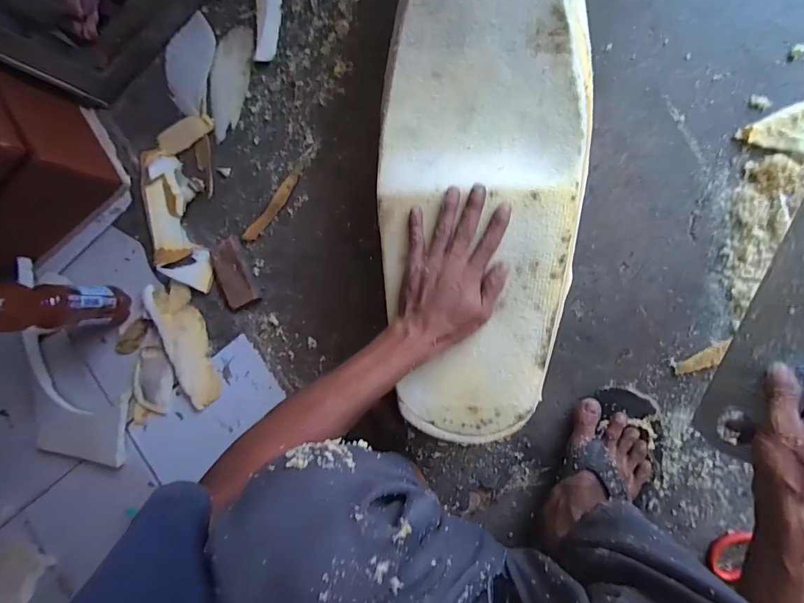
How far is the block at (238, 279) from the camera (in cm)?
67.5
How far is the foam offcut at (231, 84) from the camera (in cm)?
67.2
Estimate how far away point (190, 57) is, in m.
0.679
